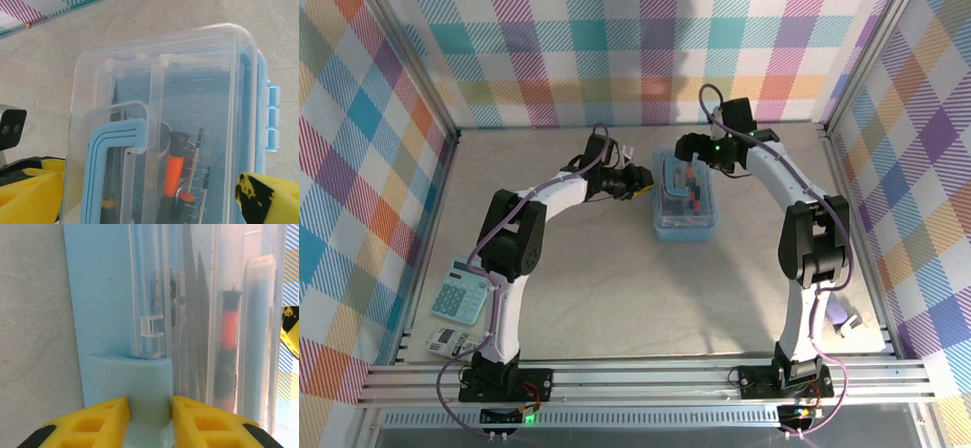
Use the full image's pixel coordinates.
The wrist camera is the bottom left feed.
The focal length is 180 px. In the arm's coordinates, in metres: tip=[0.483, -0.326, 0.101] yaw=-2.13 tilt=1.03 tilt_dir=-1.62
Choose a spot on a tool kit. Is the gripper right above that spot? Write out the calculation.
Tool kit: pixel (112, 294)
Going straight down, the gripper lands at: (148, 405)
Offset right in the image ~ 0.001 m
Offset up in the image ~ 0.060 m
Image right, in the arm's axes = (cos(yaw), sin(yaw)) = (cos(-2.13), sin(-2.13)) = (-0.531, -0.848)
Image up, in the arm's axes = (-sin(yaw), cos(yaw)) = (0.848, -0.531)
Move = offset right * image right + offset up * image up = 0.001 * (-0.531, -0.848) + 0.060 * (0.848, -0.531) = (0.050, -0.033) m
Goal = tip + move = (0.483, -0.326) + (0.050, -0.033) = (0.533, -0.359) m
Distance to move = sqrt(0.050**2 + (-0.033)**2) = 0.060 m
Lined up (within 0.02 m)? 0.060 >= 0.02, so no
